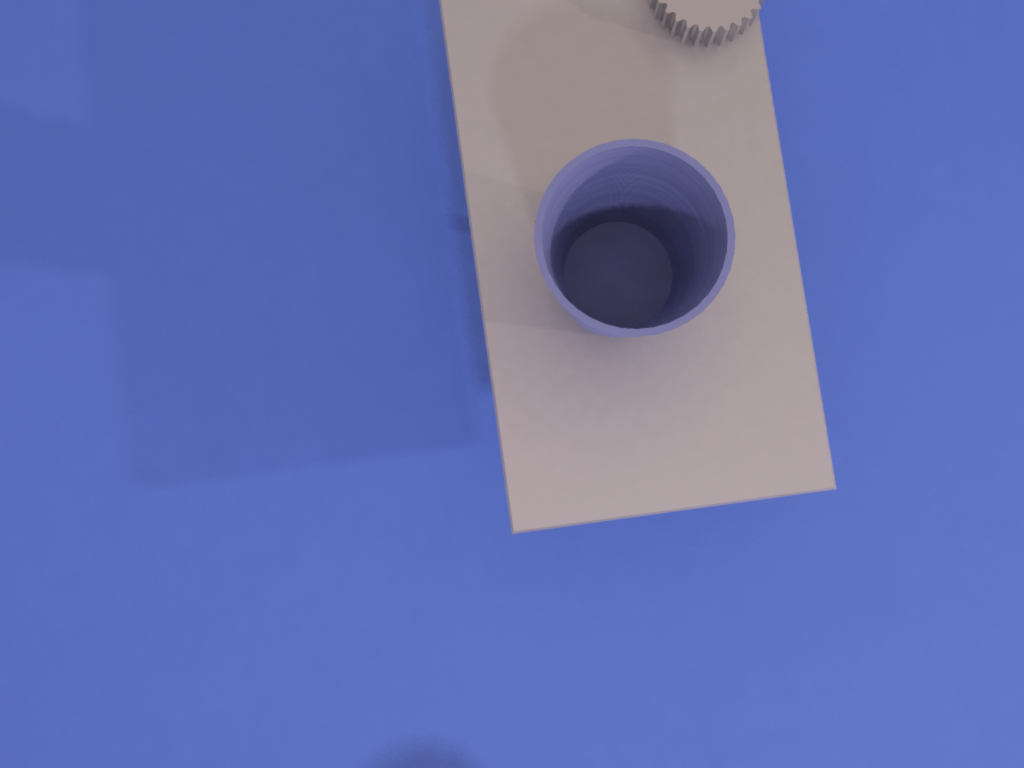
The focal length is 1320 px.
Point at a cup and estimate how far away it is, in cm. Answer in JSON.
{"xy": [634, 238], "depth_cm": 58.9}
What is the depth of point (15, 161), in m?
0.69
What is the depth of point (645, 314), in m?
0.59
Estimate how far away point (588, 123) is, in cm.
59.9
